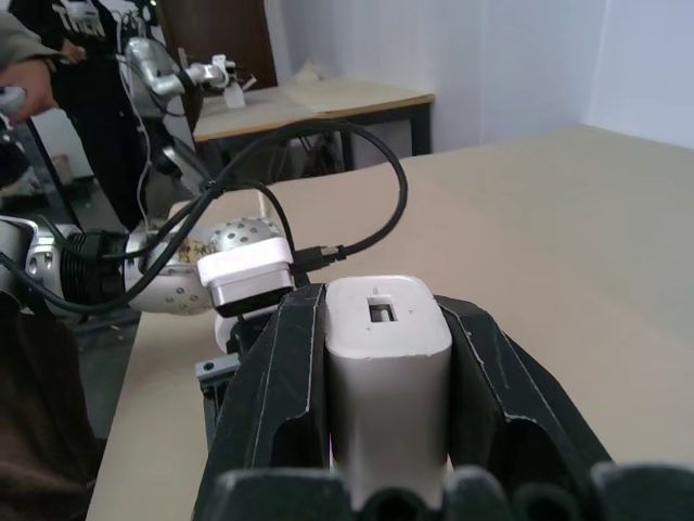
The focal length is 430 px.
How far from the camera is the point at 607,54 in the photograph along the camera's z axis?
79.4 centimetres

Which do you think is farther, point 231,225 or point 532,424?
point 231,225

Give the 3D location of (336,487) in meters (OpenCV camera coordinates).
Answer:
(0.000, 0.026, 0.048)

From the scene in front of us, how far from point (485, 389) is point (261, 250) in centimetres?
17.3

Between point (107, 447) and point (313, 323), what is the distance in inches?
11.42

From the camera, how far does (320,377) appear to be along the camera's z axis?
2.56 inches

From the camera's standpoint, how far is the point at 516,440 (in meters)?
0.061

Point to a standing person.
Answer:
(34,66)

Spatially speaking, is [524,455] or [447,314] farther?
[447,314]

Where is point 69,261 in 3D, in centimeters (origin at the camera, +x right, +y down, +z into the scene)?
(-18.6, 0.1, 29.2)

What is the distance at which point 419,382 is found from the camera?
2.82 inches

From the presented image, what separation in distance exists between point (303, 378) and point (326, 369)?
0.041 ft

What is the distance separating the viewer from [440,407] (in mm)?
75

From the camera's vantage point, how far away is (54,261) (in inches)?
11.36

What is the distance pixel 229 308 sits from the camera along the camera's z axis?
223 mm

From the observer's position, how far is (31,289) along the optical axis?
282 millimetres

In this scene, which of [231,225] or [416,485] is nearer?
[416,485]

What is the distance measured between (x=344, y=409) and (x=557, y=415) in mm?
33
